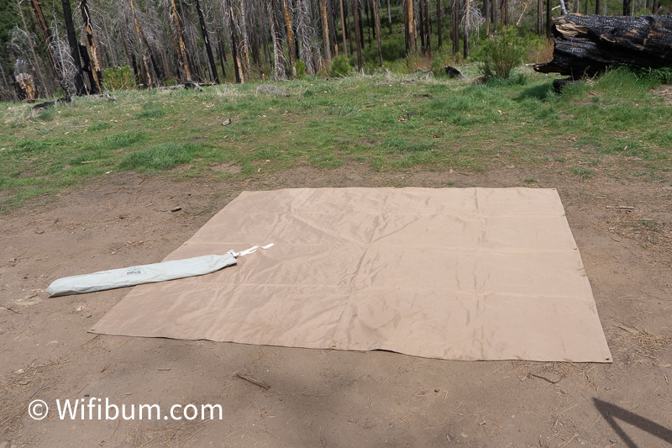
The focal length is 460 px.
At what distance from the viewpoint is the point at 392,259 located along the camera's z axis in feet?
12.0

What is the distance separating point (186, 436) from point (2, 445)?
957mm

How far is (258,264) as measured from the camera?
3809 mm

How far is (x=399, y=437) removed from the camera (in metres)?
2.20

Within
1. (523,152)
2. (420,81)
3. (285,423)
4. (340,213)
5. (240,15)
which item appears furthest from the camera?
(240,15)

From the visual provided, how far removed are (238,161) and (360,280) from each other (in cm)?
382

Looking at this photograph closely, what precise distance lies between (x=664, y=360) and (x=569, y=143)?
166 inches

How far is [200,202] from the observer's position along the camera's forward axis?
542 cm

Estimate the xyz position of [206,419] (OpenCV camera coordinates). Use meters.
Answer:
(-0.67, 1.01, 2.39)

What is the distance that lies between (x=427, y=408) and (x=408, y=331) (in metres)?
0.57

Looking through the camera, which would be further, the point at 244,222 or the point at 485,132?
the point at 485,132

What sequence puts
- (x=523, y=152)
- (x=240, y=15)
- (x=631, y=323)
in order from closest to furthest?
1. (x=631, y=323)
2. (x=523, y=152)
3. (x=240, y=15)

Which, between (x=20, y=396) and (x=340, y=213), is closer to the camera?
(x=20, y=396)

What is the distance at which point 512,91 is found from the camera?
906 centimetres

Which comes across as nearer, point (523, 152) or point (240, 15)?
point (523, 152)

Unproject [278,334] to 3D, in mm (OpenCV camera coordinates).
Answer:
(-366, 706, 2949)

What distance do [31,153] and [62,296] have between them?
538cm

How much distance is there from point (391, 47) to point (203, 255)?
2802 centimetres

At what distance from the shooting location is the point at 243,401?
2484mm

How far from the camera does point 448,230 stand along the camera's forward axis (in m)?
3.99

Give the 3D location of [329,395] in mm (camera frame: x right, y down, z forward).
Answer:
(-34, 918, 2482)

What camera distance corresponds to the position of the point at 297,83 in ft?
42.2

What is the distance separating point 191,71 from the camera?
3067 cm
